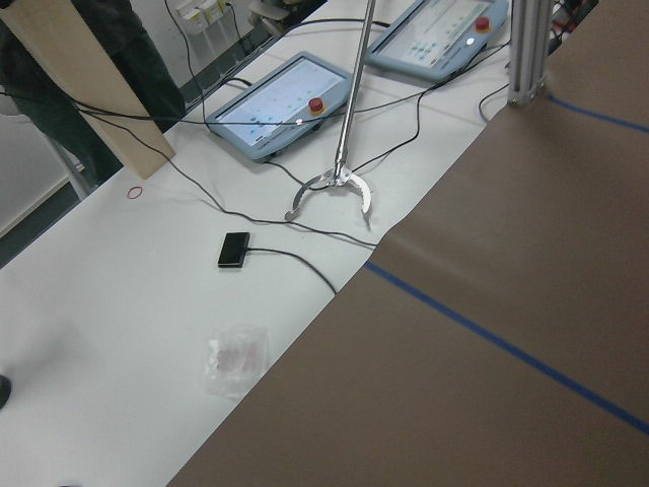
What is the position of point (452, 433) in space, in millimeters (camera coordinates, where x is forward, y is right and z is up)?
(488, 133, -195)

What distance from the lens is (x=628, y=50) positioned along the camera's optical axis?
77.1cm

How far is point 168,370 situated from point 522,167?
1.977 feet

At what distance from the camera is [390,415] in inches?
20.19

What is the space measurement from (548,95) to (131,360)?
2.565 feet

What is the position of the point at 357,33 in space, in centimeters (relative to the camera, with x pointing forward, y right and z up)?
(113.8, 7.9, 51.1)

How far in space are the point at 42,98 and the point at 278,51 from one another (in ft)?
1.82

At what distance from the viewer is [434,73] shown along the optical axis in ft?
3.16

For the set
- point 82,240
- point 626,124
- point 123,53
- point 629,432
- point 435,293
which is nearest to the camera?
point 629,432

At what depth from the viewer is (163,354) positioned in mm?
735

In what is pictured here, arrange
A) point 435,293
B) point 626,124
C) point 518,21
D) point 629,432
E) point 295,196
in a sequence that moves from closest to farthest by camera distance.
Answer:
1. point 629,432
2. point 435,293
3. point 518,21
4. point 626,124
5. point 295,196

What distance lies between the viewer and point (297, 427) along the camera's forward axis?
528 millimetres

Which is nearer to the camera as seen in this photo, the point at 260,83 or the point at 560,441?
the point at 560,441

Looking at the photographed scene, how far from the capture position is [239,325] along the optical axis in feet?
2.41

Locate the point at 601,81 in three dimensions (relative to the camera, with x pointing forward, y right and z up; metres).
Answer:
(0.741, 0.438, 0.259)

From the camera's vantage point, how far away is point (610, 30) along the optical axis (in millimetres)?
809

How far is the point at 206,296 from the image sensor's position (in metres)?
0.78

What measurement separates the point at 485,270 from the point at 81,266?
2.373 feet

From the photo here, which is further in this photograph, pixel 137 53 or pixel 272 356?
pixel 137 53

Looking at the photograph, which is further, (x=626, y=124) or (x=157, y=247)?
(x=157, y=247)

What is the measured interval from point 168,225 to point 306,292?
1.088 feet

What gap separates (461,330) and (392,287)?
0.10m

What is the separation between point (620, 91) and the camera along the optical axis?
2.358ft
